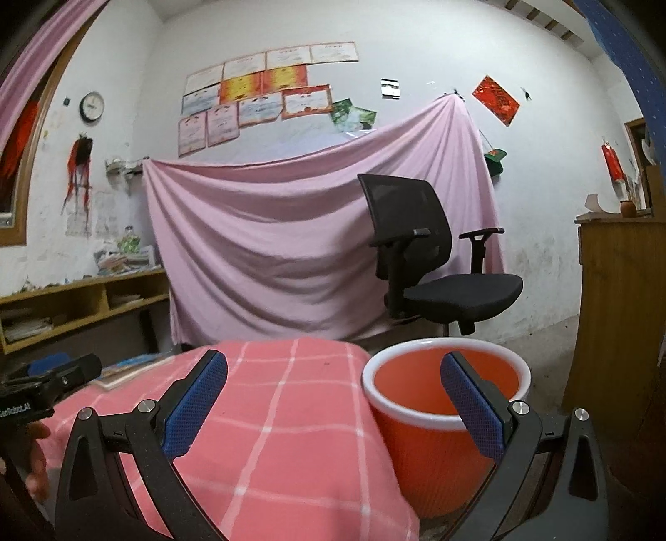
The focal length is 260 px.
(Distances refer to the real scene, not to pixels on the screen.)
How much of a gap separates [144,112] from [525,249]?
267.0 cm

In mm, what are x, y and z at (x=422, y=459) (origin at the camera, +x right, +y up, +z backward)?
(123, -244, -264)

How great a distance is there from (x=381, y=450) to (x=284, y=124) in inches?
55.59

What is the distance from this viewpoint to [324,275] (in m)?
1.188

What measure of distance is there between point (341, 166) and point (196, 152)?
83.6 cm

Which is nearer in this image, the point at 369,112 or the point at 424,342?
the point at 424,342

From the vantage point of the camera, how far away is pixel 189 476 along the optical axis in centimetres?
15.2

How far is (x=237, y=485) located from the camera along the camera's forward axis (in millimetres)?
153

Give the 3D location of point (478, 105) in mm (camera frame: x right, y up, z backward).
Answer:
(935, 1089, -1134)

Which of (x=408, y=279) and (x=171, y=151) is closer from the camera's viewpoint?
(x=408, y=279)

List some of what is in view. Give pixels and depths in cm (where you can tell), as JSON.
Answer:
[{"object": "wooden cabinet", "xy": [620, 312]}, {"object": "bin", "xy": [416, 436], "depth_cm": 25.9}]

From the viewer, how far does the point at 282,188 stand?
3.806ft

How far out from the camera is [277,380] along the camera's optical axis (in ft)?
1.158

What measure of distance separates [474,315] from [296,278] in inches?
31.50

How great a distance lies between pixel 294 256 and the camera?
1160mm

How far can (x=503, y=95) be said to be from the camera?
111.6 centimetres

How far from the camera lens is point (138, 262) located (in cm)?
103.2

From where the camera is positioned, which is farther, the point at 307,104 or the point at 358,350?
the point at 307,104
